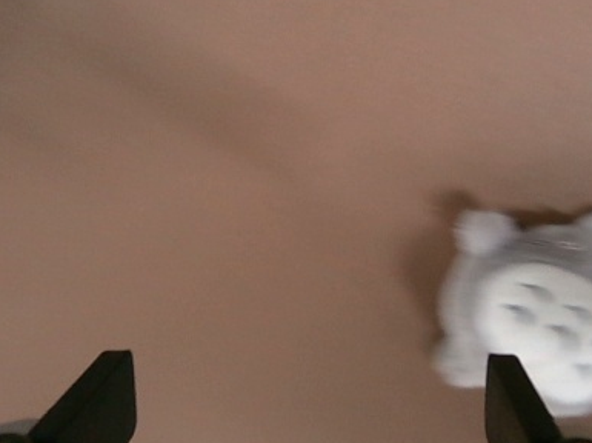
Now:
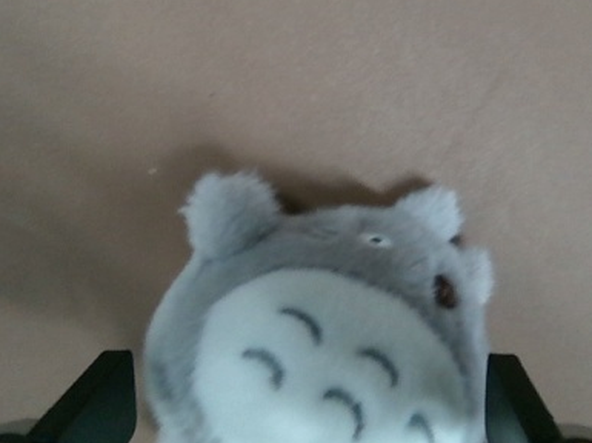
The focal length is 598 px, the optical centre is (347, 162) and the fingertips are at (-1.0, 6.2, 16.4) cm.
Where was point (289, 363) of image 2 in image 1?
[531, 310]
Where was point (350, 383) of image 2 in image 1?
[565, 322]
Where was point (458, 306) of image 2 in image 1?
out of view
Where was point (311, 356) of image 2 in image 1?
[542, 307]
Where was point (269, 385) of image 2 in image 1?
[518, 324]
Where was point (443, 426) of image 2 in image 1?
out of view
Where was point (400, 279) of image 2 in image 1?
[585, 267]
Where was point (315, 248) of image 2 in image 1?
[536, 250]
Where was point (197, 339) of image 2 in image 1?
[475, 298]
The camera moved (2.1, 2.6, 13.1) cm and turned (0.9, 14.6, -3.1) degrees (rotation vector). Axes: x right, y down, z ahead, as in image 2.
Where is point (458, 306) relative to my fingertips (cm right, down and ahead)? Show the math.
Match in image 1: out of view, so can't triangulate
Estimated depth ≈ 16.7 cm
Right of the camera = (x − centre x) × depth / focal length = (458 − 347) × 16.7 / 598 = 3.1 cm
Down from the camera = (y − centre y) × depth / focal length = (306 − 162) × 16.7 / 598 = 4.0 cm
From the fingertips = (right, down, depth) − fingertips = (3.1, 4.0, 16.7) − (-1.0, 6.2, 16.4) = (4.1, -2.2, 0.3) cm
Between the fingers? no
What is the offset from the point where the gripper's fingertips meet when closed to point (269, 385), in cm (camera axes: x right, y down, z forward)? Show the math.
Match in image 1: (518, 324)
Lens distortion: small
With the camera's turn undone = (518, 324) rotated by (-0.9, -14.6, 3.1) degrees = (353, 333)
Shift in x = 353 − 269 = 84 px
Pixels from centre = 353 − 347 = 6 px
Depth = (focal length × move right − pixels from centre × move ahead) / shift = (598 × 2.1 − 6 × 13.1) / 84 = (1255.8 − 78.6) / 84 = 1177.2 / 84 = 14.0 cm
Right of the camera = (x − centre x) × depth / focal length = (269 − 347) × 14.0 / 598 = -1.8 cm
Down from the camera = (y − centre y) × depth / focal length = (385 − 162) × 14.0 / 598 = 5.2 cm
From the fingertips = (right, down, depth) − fingertips = (-1.8, 5.2, 14.0) − (-1.0, 6.2, 16.4) = (-0.8, -1.0, -2.4) cm
Between the fingers? maybe
